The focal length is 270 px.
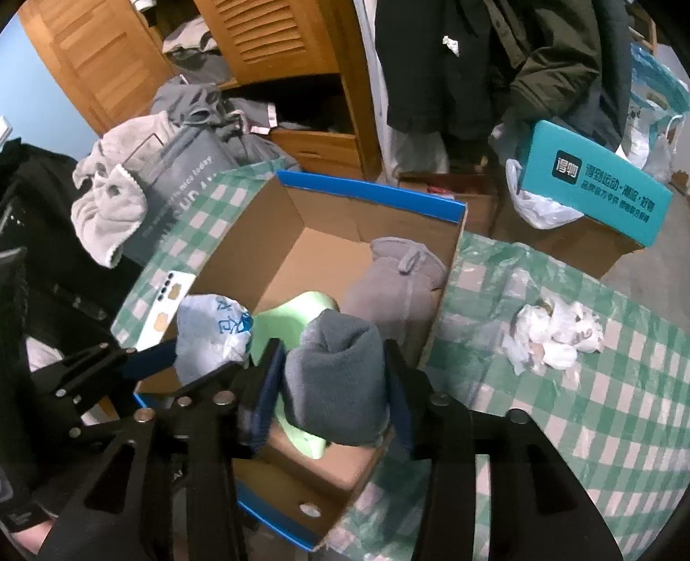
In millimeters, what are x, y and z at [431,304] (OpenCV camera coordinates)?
(87, 24, 267)

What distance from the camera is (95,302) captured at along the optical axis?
49.3 cm

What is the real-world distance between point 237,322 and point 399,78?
1.653ft

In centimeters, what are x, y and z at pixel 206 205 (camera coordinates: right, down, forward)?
(-27.1, -14.8, 47.8)

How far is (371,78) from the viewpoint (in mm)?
505

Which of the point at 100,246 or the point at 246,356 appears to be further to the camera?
the point at 100,246

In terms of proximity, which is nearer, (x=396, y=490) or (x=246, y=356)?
(x=246, y=356)

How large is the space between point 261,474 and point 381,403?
19.6cm

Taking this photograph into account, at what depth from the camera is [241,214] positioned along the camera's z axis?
28.4 centimetres

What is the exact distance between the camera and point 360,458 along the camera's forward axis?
0.238 m

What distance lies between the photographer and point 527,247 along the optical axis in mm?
281

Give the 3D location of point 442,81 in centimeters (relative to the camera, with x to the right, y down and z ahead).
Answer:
(18.8, -37.0, 39.1)

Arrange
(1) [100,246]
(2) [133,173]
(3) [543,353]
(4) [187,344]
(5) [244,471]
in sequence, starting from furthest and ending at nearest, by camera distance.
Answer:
1. (2) [133,173]
2. (1) [100,246]
3. (3) [543,353]
4. (5) [244,471]
5. (4) [187,344]

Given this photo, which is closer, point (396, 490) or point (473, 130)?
point (396, 490)

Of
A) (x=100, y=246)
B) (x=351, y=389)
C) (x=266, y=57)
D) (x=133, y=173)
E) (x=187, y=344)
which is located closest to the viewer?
(x=351, y=389)

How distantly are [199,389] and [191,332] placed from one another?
0.042m

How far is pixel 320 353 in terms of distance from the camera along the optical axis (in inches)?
3.98

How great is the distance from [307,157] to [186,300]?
0.845 metres

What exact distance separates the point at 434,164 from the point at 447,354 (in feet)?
2.121

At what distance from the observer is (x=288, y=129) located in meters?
0.855

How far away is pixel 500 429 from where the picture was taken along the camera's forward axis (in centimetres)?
6.5

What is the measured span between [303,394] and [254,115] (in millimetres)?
987

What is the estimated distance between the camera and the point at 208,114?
45.7cm
